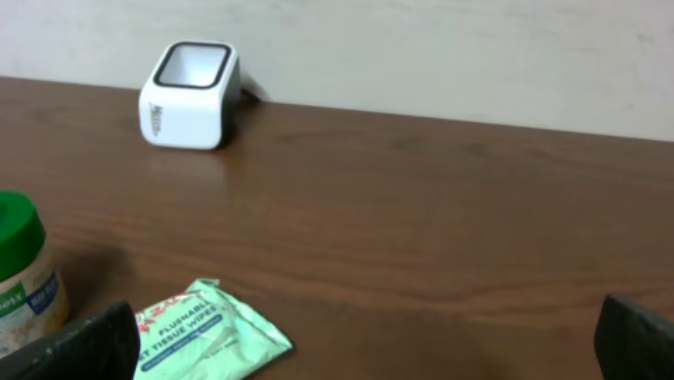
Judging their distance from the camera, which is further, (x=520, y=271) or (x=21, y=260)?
(x=520, y=271)

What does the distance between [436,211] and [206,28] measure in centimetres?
38.2

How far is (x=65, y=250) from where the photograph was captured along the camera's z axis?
359 mm

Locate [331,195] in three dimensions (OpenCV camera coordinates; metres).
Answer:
(-0.004, 0.005, 0.436)

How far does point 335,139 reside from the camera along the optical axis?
0.533 metres

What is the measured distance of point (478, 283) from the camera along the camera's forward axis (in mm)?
341

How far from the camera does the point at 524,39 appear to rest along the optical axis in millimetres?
533

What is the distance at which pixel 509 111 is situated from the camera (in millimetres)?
584

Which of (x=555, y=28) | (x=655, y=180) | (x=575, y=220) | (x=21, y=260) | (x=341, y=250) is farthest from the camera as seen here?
(x=555, y=28)

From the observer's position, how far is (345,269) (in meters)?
0.350

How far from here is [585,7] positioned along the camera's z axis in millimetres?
504

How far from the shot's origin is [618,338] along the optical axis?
0.086 m

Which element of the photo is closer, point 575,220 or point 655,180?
point 575,220

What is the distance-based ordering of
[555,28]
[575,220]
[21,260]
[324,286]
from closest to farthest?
1. [21,260]
2. [324,286]
3. [575,220]
4. [555,28]

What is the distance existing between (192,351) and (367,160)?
0.953 ft

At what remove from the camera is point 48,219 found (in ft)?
1.278

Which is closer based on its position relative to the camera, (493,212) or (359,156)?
(493,212)

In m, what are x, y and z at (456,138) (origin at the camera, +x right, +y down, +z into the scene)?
(0.147, -0.064, 0.549)

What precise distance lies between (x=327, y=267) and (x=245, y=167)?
0.169 m

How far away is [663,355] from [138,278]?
0.330 meters

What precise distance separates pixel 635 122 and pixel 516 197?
260mm

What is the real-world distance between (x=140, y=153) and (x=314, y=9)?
26.4 centimetres

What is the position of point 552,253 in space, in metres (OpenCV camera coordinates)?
(0.182, 0.053, 0.374)
